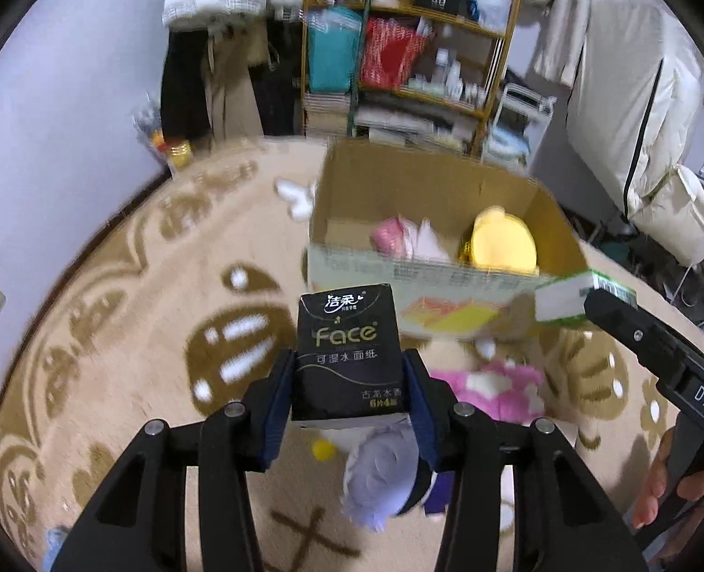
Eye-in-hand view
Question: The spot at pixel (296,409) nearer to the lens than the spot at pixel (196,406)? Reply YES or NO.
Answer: YES

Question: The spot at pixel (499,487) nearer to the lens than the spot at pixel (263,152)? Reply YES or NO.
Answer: YES

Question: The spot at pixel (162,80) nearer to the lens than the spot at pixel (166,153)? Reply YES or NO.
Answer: YES

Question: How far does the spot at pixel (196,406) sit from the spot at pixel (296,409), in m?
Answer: 0.149

